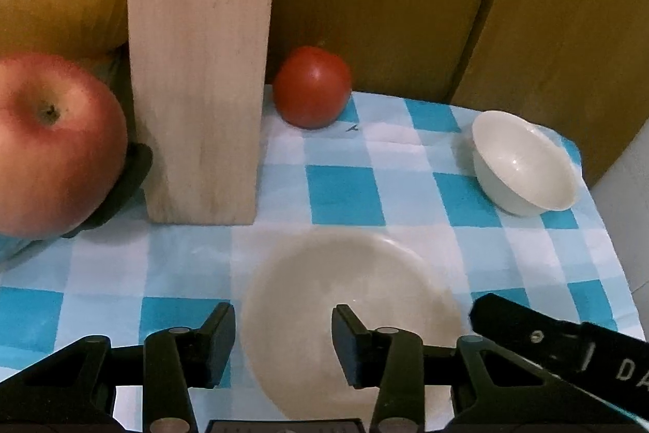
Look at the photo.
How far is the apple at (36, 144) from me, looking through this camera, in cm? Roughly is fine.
About 11 centimeters.

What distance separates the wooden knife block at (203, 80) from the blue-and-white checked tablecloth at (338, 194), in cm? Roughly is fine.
About 14 centimeters.

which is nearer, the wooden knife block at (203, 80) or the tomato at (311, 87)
The wooden knife block.

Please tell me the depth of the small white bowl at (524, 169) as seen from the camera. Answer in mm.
About 315 millimeters.

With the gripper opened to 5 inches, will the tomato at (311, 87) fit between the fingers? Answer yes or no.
Yes.

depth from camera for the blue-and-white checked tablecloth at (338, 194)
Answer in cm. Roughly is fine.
About 28 centimeters.

